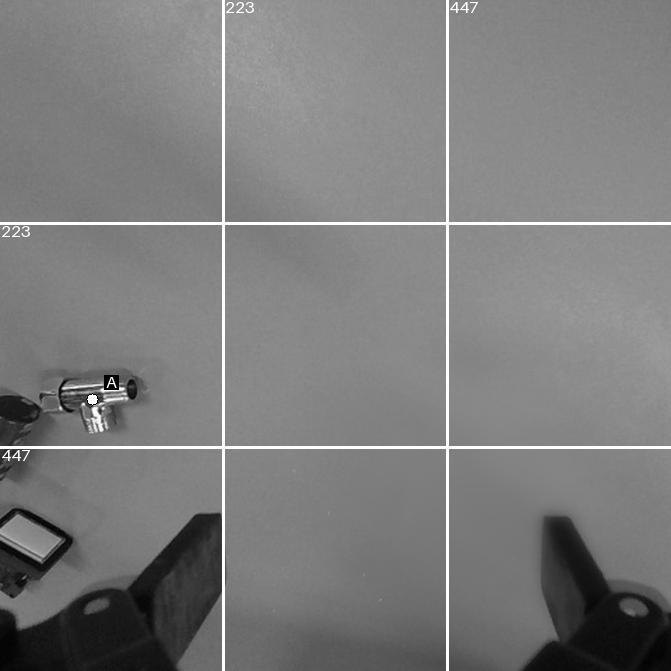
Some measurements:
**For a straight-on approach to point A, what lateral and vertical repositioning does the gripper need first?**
21.0 cm left and 0.5 cm up should do it.

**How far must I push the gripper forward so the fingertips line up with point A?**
20.3 cm from the fingertips.

